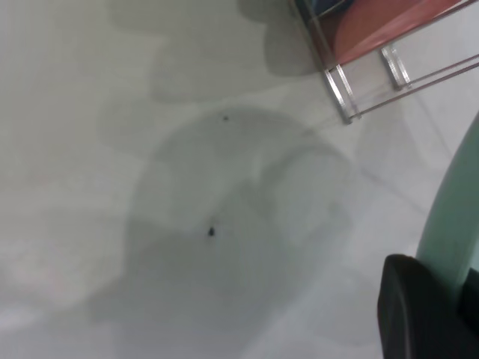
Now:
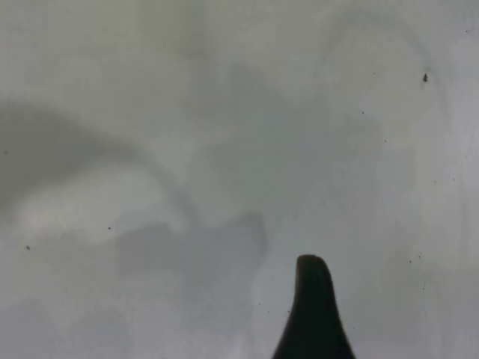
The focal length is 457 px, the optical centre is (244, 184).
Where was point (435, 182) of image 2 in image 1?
[240, 341]
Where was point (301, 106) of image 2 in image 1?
[21, 295]
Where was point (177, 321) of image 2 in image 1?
out of view
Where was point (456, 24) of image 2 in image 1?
[248, 160]
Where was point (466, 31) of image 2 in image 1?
[262, 166]
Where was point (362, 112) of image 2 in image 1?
[123, 282]
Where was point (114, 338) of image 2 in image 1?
out of view
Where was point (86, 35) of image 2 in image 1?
out of view
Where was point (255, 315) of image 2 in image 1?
out of view
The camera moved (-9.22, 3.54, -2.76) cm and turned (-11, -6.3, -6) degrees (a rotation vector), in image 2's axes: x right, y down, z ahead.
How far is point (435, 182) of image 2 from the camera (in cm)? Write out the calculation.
Same point in image 1: (240, 341)
Lens distortion: small
With the camera's turn undone = (240, 341) rotated by (11, 6.3, 6) degrees = (278, 250)
Disparity in x = 278 − 435 = -157 px
Pixels from centre = 278 − 244 = 34 px
Depth = (focal length × move right − pixels from centre × move ahead) ÷ disparity = (457 × (-9.22) − 34 × (-2.76)) ÷ (-157) = (-4213.54 − (-93.84)) ÷ (-157) = -4119.7 ÷ (-157) = 26.2 cm
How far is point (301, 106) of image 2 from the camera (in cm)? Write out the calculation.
Same point in image 1: (21, 295)
Lens distortion: small
With the camera's turn undone = (21, 295) rotated by (11, 6.3, 6) degrees = (79, 183)
Disparity in x = 79 − 301 = -222 px
Pixels from centre = 79 − 244 = -165 px
Depth = (focal length × move right − pixels from centre × move ahead) ÷ disparity = (457 × (-9.22) − (-165) × (-2.76)) ÷ (-222) = (-4213.54 − 455.4) ÷ (-222) = -4668.94 ÷ (-222) = 21.0 cm
